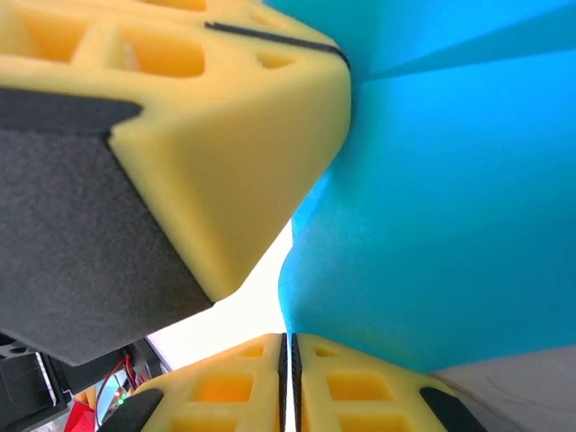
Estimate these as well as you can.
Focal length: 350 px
- the spot at x=308, y=15 depth from viewpoint (millimeters): 65
- depth reading for the spot at x=565, y=133 (millimeters): 42
- the spot at x=88, y=378 observed depth (millimeters): 340
- viewer distance to the spot at x=229, y=323 (millimeters): 149
- depth reading for the spot at x=494, y=412 (millimeters): 62
